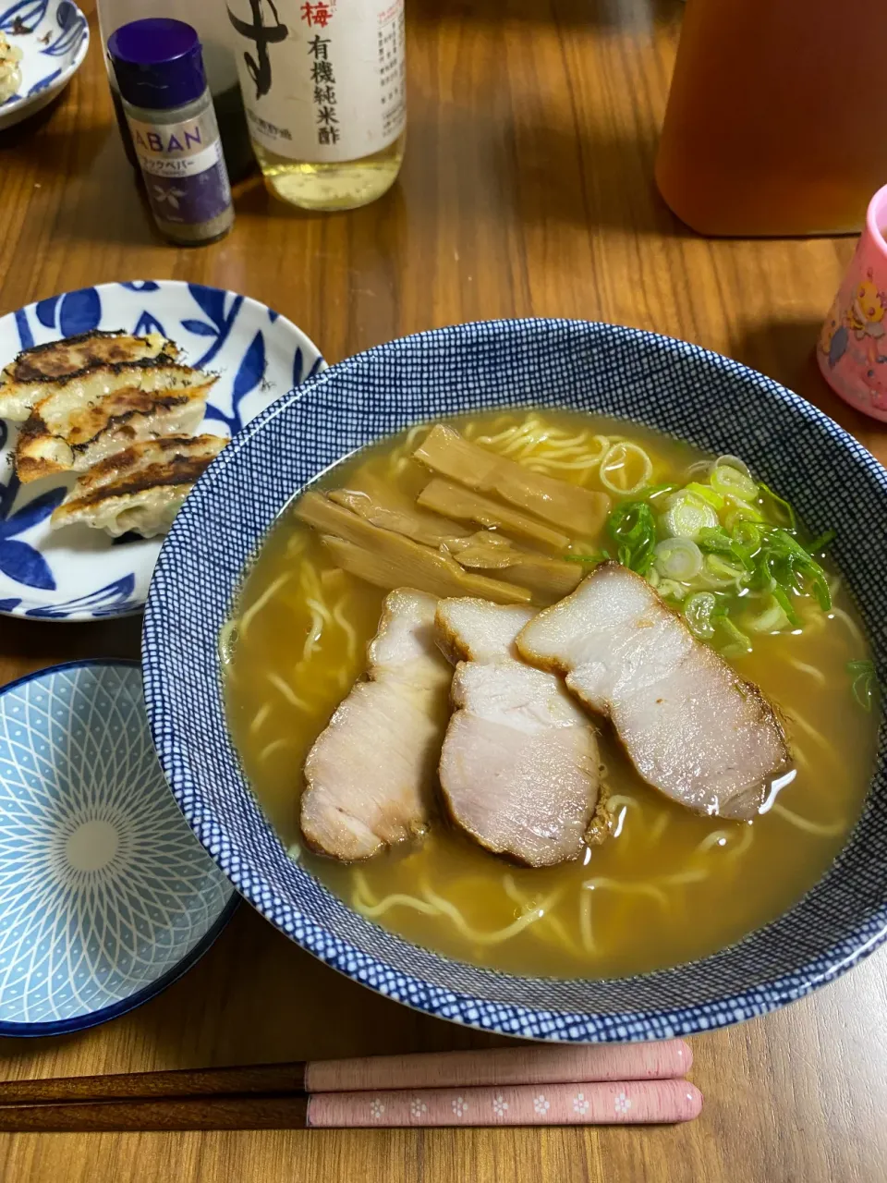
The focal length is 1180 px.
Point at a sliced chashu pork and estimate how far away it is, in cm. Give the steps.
Pixel: (662, 693)
Endpoints: (566, 599), (765, 795)
Size in pixels = √((765 - 566)² + (795 - 599)²) = 279 px
Real size ≈ 7.8 cm
Distance from the camera = focal length × real size / size in pixels = 1180 × 7.8 / 279 = 33.0 cm
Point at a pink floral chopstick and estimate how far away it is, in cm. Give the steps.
Pixel: (512, 1105)
Endpoints: (310, 1112), (700, 1102)
Size in pixels = √((700 - 310)² + (1112 - 1102)²) = 390 px
Real size ≈ 9.8 cm
Distance from the camera = focal length × real size / size in pixels = 1180 × 9.8 / 390 = 29.7 cm
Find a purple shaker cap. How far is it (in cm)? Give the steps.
Pixel: (157, 63)
Endpoints: (114, 32), (201, 93)
Size in pixels = √((201 - 114)² + (93 - 32)²) = 106 px
Real size ≈ 3.8 cm
Distance from the camera = focal length × real size / size in pixels = 1180 × 3.8 / 106 = 42.3 cm
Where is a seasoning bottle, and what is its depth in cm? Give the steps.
Pixel: (174, 128)
Endpoints: (146, 21), (202, 241)
Size in pixels = √((202 - 146)² + (241 - 21)²) = 227 px
Real size ≈ 8.4 cm
Distance from the camera = focal length × real size / size in pixels = 1180 × 8.4 / 227 = 43.7 cm
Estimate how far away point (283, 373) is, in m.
0.448
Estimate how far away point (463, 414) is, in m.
0.395
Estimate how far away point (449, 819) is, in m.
0.314
